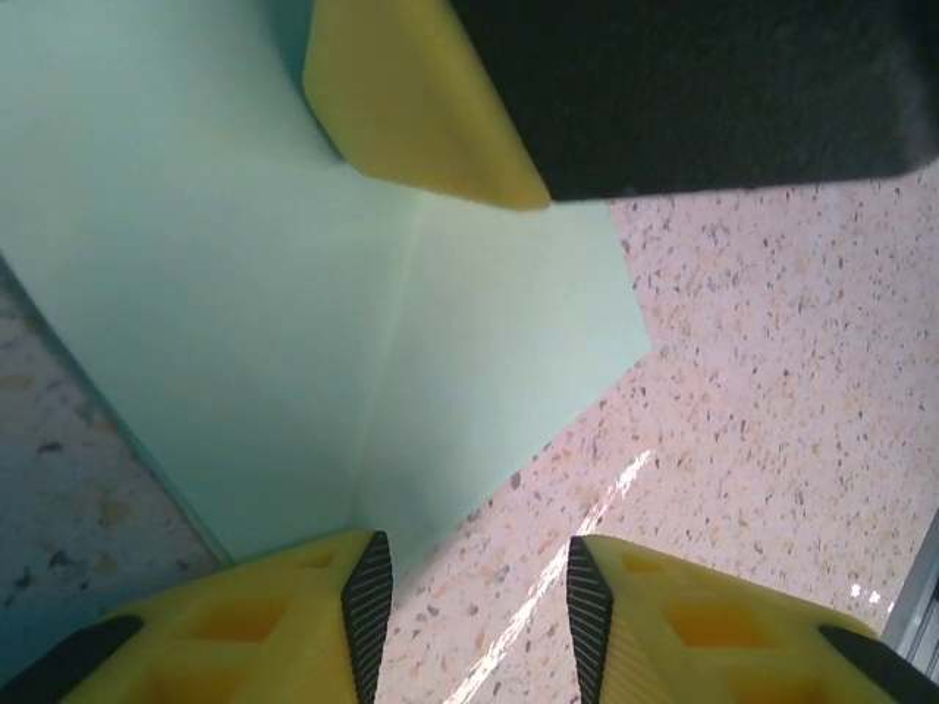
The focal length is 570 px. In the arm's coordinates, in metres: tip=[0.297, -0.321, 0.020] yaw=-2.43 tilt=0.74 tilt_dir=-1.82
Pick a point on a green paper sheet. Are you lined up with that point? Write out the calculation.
Green paper sheet: pixel (327, 348)
Going straight down, the gripper lands at: (439, 538)
Error right in the image ≈ -0.020 m
Error up in the image ≈ 0.035 m
Image right, in the arm's axes = (cos(yaw), sin(yaw)) = (cos(-2.43), sin(-2.43)) = (-0.757, -0.653)
Image up, in the arm's axes = (-sin(yaw), cos(yaw)) = (0.653, -0.757)
Move = error right × image right + error up × image up = -0.020 × (-0.757, -0.653) + 0.035 × (0.653, -0.757) = (0.038, -0.013) m
Goal = tip + move = (0.297, -0.321) + (0.038, -0.013) = (0.335, -0.334) m
Distance to move = √(0.038² + (-0.013)²) = 0.040 m
Lined up (within 0.02 m)? 0.040 ≥ 0.02, so no
